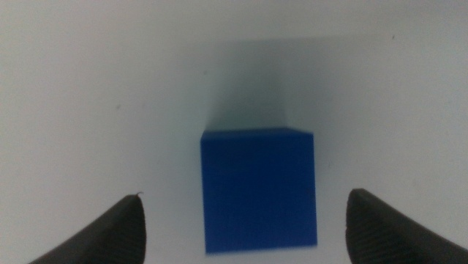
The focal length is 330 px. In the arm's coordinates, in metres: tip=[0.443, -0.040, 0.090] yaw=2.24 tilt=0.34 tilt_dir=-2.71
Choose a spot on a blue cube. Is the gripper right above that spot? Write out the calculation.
Blue cube: at (259, 182)
Where the gripper would land: (240, 194)
Offset right in the image ≈ 0.009 m
Offset up in the image ≈ 0.005 m
Image right, in the arm's axes = (cos(yaw), sin(yaw)) = (cos(2.24), sin(2.24)) = (-0.620, 0.784)
Image up, in the arm's axes = (-sin(yaw), cos(yaw)) = (-0.784, -0.620)
Move = offset right × image right + offset up × image up = 0.009 × (-0.620, 0.784) + 0.005 × (-0.784, -0.620) = (-0.009, 0.004) m
Target = tip + move = (0.443, -0.040) + (-0.009, 0.004) = (0.434, -0.036) m
Distance to move = √((-0.009)² + 0.004²) = 0.010 m
Lined up (within 0.02 m)? 0.010 < 0.02, so yes
